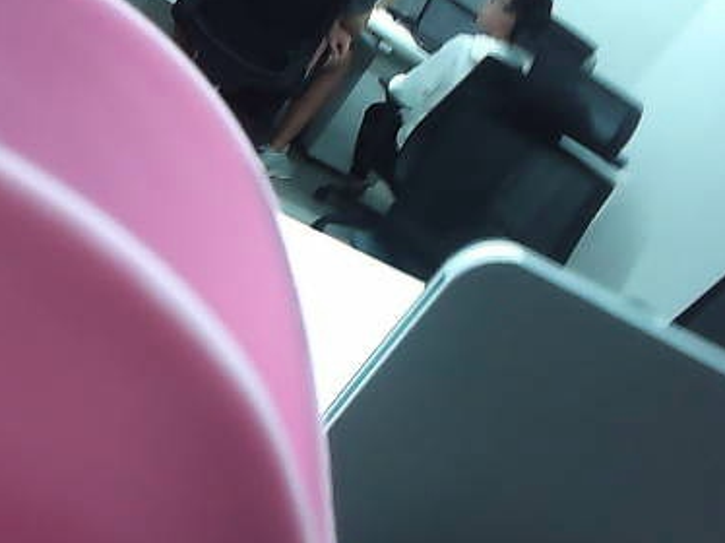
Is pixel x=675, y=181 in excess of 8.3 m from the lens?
No
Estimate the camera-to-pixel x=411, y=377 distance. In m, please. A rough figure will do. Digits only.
0.6
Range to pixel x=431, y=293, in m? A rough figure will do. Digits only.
0.6
